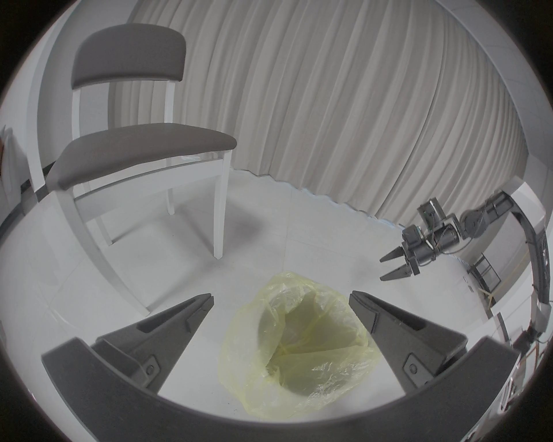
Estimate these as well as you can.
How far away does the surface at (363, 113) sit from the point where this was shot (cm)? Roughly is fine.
93

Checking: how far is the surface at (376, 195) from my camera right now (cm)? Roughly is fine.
126

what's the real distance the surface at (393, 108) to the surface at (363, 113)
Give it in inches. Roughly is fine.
11

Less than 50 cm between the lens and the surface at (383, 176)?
no

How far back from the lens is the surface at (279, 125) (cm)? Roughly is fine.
113

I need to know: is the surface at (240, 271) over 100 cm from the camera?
no

